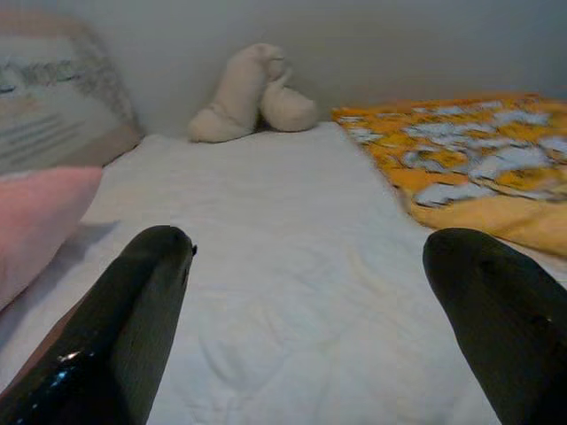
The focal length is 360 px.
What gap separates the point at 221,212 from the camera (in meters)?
0.694

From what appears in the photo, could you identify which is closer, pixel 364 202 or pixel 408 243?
pixel 408 243

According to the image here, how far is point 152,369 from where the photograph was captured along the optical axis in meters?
0.076

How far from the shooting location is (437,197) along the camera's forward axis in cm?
63.1

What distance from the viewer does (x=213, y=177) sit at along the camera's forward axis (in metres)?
0.893

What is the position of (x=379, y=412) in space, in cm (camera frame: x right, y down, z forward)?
(8.7, 17.7, 31.9)

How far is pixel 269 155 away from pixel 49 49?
71.4 cm

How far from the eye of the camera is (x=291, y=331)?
1.292ft

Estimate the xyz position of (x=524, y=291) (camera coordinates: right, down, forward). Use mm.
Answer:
(45, 15, 67)

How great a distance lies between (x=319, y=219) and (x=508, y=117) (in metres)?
0.827

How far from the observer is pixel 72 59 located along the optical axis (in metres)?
1.138

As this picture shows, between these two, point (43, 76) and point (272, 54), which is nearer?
point (43, 76)

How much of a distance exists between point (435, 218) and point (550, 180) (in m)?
0.253

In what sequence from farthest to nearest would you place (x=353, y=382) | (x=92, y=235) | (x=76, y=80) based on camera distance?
(x=76, y=80) → (x=92, y=235) → (x=353, y=382)

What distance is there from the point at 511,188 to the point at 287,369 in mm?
511

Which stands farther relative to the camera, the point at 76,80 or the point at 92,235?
the point at 76,80

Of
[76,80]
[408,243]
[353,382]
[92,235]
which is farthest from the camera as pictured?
[76,80]

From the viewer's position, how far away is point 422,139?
0.969m

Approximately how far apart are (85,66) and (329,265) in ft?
3.738

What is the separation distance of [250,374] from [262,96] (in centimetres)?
106.5

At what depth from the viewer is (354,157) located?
920 mm

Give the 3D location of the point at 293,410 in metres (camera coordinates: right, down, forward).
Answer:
(0.011, 0.179, 0.325)

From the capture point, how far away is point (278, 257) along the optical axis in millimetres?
526
